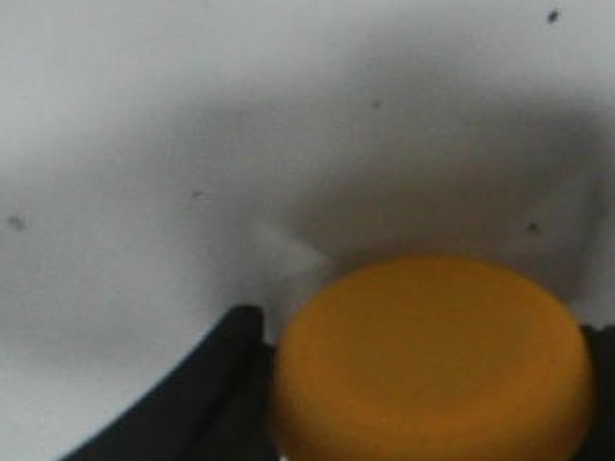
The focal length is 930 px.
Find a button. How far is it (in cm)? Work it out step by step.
Pixel: (433, 393)
Opposite edges: (273, 385), (593, 385)
Apparent size = 593 - 273 = 320 px
Actual size: about 3.6 cm
Distance = focal length * actual size / apparent size = 930 * 3.6 / 320 = 10.5 cm
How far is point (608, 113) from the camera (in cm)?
11.9
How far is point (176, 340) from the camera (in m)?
0.125
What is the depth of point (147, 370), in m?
0.127
